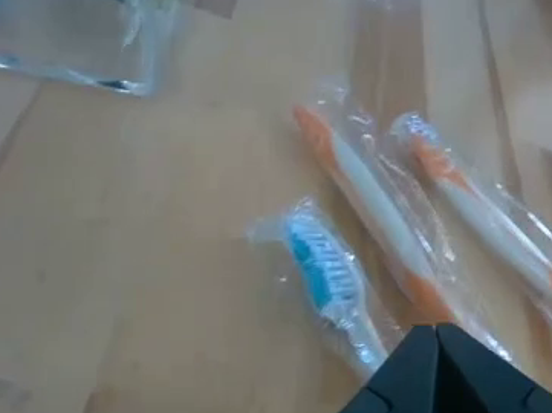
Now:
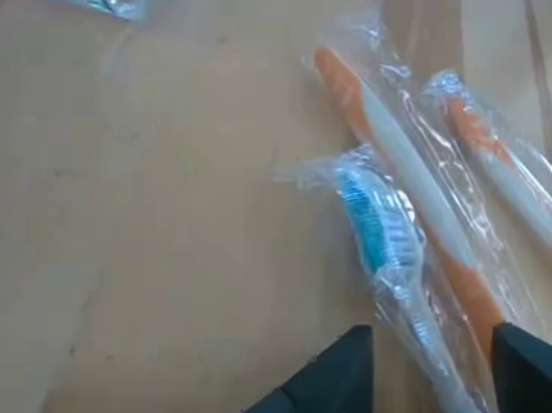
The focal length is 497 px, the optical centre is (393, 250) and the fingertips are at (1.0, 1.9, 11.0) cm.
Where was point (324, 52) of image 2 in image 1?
[301, 110]
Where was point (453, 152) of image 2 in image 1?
[412, 184]
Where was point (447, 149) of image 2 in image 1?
[407, 182]
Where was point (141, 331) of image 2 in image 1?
[158, 345]
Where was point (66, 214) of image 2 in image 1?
[96, 256]
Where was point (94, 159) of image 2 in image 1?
[115, 212]
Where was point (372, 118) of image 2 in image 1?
[342, 160]
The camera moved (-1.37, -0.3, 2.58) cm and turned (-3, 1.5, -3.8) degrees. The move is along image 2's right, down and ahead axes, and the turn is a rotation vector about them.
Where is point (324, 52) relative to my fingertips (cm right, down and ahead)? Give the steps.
Match in image 1: (301, 110)
Lens distortion: small
Without the rotation = (301, 110) rotated by (3, -1.5, 3.8) degrees = (296, 74)
Parallax in x = 296 - 324 = -28 px
Pixels from centre = 296 - 393 = -97 px
Depth = (focal length · move right - pixels from centre · move ahead) / parallax = (497 · (-1.37) - (-97) · 2.58) / (-28) = (-680.89 - (-250.26)) / (-28) = -430.63 / (-28) = 15.4 cm
Right of the camera = (x - centre x) · depth / focal length = (324 - 393) · 15.4 / 497 = -2.1 cm
Down from the camera = (y - centre y) · depth / focal length = (52 - 250) · 15.4 / 497 = -6.1 cm
Offset = (right, down, depth) - fingertips = (-2.1, -6.1, 15.4) - (1.0, 1.9, 11.0) = (-3.1, -8.0, 4.4) cm
Between the fingers? no
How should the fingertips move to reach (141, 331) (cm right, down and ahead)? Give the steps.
Match in image 1: (158, 345)
Lens distortion: small
Without the rotation = (158, 345) rotated by (3, -1.5, 3.8) degrees = (139, 303)
Parallax in y = 303 - 331 = -28 px
Pixels from centre = 303 - 250 = 53 px
Depth = (focal length · move down - pixels from centre · move ahead) / parallax = (497 · (-0.3) - 53 · 2.58) / (-28) = (-149.1 - 136.74) / (-28) = -285.84 / (-28) = 10.2 cm
Right of the camera = (x - centre x) · depth / focal length = (141 - 393) · 10.2 / 497 = -5.2 cm
Down from the camera = (y - centre y) · depth / focal length = (331 - 250) · 10.2 / 497 = 1.7 cm
Offset = (right, down, depth) - fingertips = (-5.2, 1.7, 10.2) - (1.0, 1.9, 11.0) = (-6.2, -0.2, -0.8) cm
Between the fingers? no
